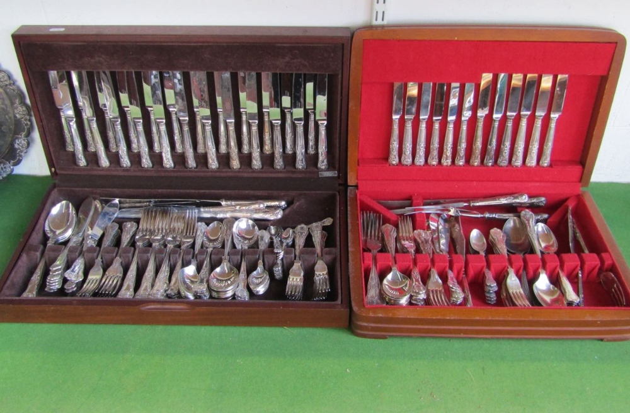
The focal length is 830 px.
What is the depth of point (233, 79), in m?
1.544
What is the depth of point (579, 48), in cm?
145.7
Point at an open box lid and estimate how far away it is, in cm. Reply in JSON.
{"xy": [186, 58], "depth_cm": 146.3}
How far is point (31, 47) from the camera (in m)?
1.466
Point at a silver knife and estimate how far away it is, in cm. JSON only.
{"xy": [252, 118], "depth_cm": 155.6}
